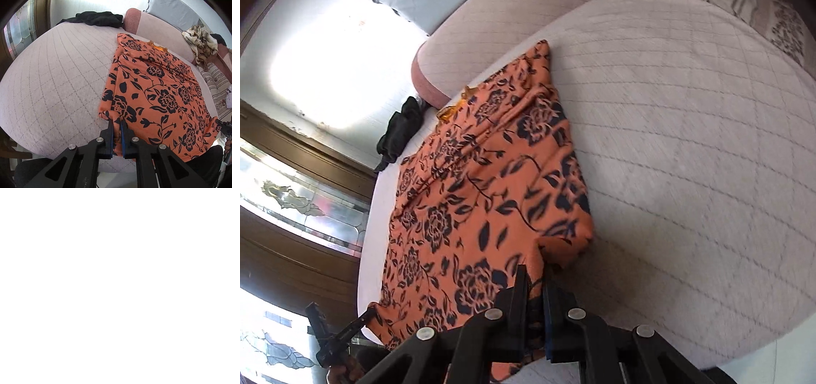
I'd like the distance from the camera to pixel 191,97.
253 mm.

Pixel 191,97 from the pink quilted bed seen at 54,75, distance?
454 mm.

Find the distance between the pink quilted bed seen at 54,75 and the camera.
174 mm.

